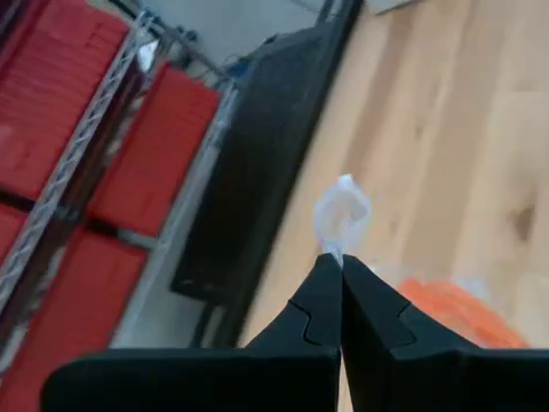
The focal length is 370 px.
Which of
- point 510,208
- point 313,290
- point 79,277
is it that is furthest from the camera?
point 79,277

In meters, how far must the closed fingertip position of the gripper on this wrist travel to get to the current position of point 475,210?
0.20

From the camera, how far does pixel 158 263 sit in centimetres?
117.1

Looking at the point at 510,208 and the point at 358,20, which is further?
the point at 358,20

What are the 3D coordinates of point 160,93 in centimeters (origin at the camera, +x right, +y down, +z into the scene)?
(-35.3, -35.2, 119.4)

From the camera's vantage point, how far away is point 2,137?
0.94 metres

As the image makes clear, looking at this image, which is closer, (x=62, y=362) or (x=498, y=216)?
(x=498, y=216)

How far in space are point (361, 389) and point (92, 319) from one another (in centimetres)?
121.0

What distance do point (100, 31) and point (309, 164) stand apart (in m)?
0.88

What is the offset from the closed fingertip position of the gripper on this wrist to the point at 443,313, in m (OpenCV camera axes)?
(0.099, 0.055, 0.143)

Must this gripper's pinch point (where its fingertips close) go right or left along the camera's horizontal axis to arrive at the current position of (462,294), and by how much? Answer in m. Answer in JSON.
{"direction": "right", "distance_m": 0.112}

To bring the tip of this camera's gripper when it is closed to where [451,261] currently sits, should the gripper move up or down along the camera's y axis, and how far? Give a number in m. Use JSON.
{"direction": "down", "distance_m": 0.021}

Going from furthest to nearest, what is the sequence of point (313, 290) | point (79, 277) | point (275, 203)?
point (79, 277), point (275, 203), point (313, 290)

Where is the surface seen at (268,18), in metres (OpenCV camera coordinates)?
(-0.033, -1.101, 2.194)

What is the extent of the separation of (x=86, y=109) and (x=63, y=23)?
226 millimetres

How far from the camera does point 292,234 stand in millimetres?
379

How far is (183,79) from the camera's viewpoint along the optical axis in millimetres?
1216

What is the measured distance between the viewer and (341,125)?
0.40 metres

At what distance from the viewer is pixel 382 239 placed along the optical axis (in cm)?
30.7

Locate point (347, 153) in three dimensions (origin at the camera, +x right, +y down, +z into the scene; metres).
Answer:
(0.075, -0.053, 0.374)

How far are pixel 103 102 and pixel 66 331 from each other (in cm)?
64.8

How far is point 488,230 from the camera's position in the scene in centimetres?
25.3

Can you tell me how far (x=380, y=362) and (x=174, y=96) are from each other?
124.7cm

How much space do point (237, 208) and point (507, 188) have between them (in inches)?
19.69

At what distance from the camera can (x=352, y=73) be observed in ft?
1.37

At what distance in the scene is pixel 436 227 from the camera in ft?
0.92

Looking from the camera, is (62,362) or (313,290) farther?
(62,362)
